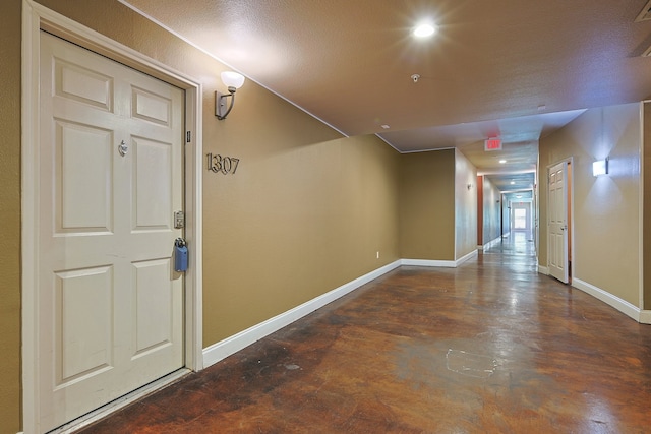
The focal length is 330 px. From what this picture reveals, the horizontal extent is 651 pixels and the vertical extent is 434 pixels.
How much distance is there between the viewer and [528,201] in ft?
80.8

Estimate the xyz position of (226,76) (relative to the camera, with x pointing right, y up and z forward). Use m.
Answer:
(-0.73, 1.03, 2.46)

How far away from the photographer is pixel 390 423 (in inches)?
71.5

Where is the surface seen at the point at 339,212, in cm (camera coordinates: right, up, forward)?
(19, 6, 465)

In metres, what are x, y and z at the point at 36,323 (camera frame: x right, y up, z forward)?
(-1.37, -0.51, 1.58)

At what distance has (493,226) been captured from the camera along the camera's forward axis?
47.4 ft

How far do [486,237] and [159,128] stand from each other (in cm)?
1204

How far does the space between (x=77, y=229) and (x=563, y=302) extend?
17.1ft

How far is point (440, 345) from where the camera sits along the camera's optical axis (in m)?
2.92

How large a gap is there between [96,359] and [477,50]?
3128mm

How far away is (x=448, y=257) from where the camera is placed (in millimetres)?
7254

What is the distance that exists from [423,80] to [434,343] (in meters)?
2.31

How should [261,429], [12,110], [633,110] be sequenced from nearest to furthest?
[12,110] < [261,429] < [633,110]

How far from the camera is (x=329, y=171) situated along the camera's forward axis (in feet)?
14.3

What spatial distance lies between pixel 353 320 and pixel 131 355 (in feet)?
7.19

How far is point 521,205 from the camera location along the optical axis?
27500mm

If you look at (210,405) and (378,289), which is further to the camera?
(378,289)

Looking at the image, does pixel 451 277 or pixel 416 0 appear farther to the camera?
pixel 451 277

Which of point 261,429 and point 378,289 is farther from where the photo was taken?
point 378,289

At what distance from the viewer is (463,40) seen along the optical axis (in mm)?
2230

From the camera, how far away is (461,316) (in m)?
3.76

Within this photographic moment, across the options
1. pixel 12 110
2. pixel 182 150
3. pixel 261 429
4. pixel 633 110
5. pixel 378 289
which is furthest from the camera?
pixel 378 289

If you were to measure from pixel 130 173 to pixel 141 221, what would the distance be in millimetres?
306
